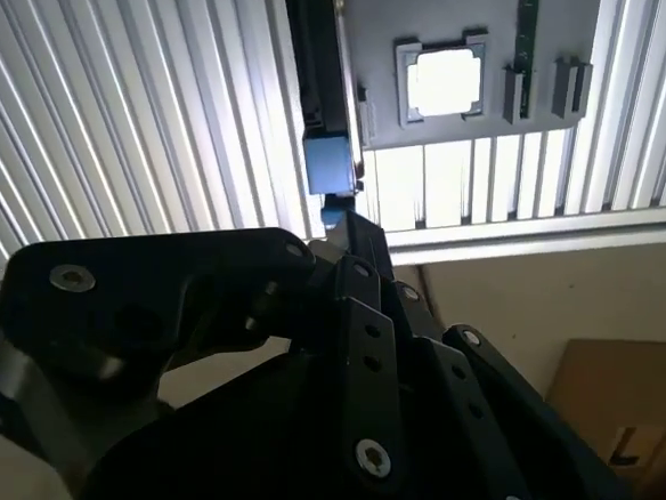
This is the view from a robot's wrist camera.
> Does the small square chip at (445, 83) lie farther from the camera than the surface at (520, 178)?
No
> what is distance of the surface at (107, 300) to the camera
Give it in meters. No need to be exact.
About 0.07 meters
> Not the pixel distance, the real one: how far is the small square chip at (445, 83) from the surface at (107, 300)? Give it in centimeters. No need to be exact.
About 29 centimeters
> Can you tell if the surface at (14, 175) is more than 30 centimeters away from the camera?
Yes
